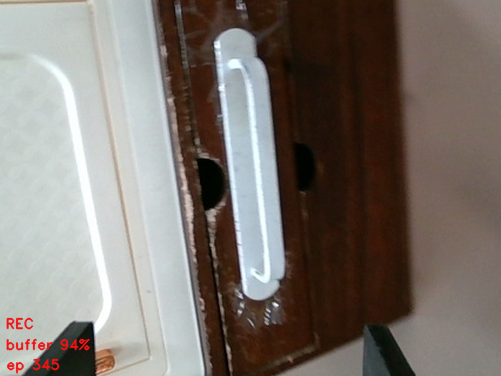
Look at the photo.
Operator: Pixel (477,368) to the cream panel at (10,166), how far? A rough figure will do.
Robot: 406mm
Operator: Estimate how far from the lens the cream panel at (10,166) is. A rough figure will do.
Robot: 298mm
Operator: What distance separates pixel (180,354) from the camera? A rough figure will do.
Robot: 378mm
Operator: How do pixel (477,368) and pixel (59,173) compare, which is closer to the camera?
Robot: Pixel (59,173)
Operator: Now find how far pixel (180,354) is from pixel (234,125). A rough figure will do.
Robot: 191mm
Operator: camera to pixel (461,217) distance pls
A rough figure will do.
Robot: 376mm
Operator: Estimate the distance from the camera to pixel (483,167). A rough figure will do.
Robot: 345mm
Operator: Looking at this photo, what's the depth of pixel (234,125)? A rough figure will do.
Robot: 330mm
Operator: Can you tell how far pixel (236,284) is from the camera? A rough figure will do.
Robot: 367mm
